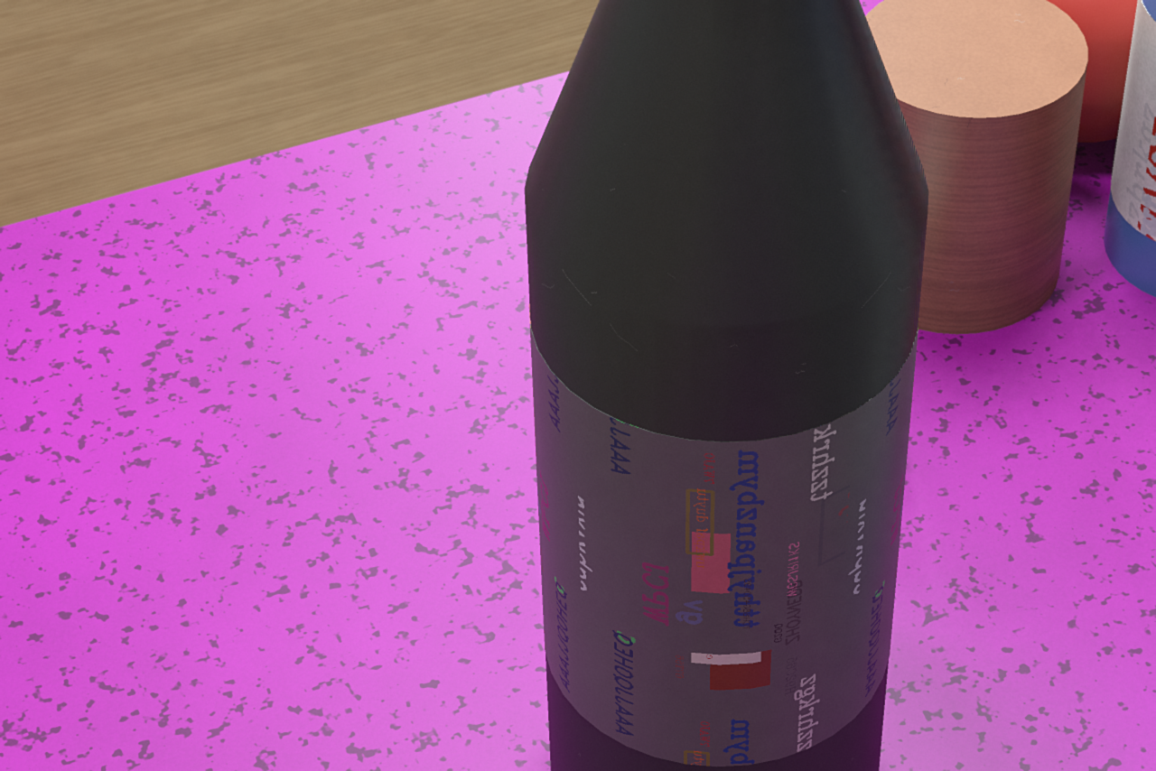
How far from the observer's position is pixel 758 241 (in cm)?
37.1

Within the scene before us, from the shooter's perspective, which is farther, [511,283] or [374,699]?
[511,283]

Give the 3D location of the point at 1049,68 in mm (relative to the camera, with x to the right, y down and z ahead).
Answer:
(97, -65, 550)

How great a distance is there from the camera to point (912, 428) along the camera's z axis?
0.56 m

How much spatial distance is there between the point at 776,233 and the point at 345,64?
5.794 feet

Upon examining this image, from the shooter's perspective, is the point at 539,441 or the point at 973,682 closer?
the point at 539,441

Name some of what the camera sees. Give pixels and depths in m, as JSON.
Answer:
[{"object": "cylinder", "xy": [987, 148], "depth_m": 0.544}]

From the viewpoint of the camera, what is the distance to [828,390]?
389 millimetres

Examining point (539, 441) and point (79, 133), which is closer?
point (539, 441)

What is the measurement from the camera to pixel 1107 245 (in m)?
0.59

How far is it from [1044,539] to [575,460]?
15.7 cm

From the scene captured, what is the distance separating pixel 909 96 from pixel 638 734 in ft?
0.54

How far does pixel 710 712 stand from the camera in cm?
43.3

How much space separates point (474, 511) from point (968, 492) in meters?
0.10

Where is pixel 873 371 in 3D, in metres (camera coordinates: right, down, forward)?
(0.044, -0.002, 0.394)

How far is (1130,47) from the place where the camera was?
587 mm

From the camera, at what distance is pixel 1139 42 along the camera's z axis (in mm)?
556

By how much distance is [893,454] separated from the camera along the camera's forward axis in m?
0.41
